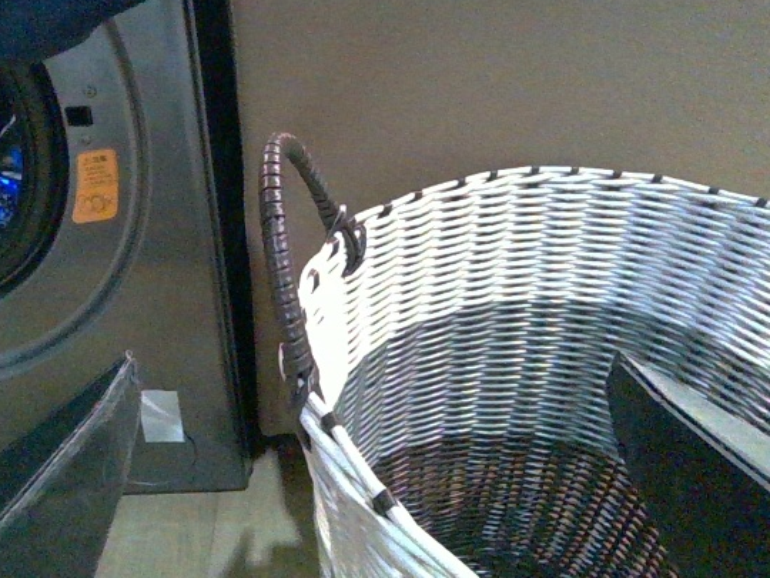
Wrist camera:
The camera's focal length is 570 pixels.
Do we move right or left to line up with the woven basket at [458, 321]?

Right

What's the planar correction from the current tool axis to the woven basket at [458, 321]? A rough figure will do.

Right 0.11 m, down 0.21 m

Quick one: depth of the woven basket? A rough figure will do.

0.45 m

